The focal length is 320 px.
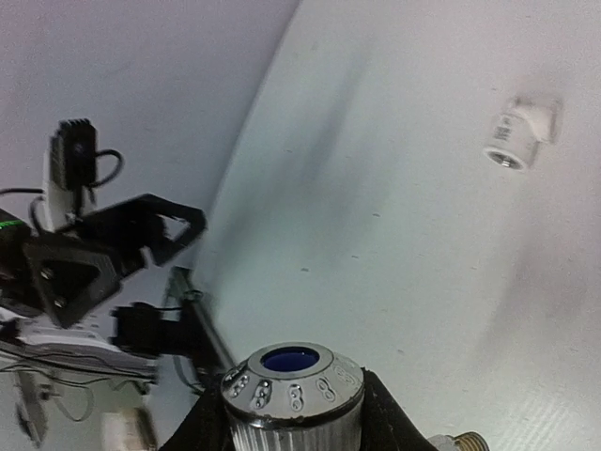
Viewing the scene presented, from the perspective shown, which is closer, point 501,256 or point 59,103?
point 501,256

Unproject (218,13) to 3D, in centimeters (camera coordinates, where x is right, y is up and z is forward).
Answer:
(-15.8, 44.5, 56.7)

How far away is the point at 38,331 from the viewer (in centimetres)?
40.0

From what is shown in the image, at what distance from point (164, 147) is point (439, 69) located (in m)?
0.525

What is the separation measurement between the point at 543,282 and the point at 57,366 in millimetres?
912

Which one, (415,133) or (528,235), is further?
(415,133)

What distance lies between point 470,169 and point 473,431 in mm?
206

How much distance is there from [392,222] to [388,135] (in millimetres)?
96

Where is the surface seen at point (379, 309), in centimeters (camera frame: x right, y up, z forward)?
(7.8, -7.6, 28.0)

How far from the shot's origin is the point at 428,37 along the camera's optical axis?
301 mm

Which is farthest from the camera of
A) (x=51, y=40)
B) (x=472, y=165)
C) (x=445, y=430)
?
(x=51, y=40)

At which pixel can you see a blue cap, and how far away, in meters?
(290, 359), 0.089 meters

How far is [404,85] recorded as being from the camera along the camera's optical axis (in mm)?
317

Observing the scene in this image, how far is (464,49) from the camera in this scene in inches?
10.25

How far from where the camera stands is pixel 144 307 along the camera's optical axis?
491mm

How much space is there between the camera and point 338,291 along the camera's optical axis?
0.326 m

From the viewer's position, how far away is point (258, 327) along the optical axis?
0.425 metres

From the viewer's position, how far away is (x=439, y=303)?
235 millimetres
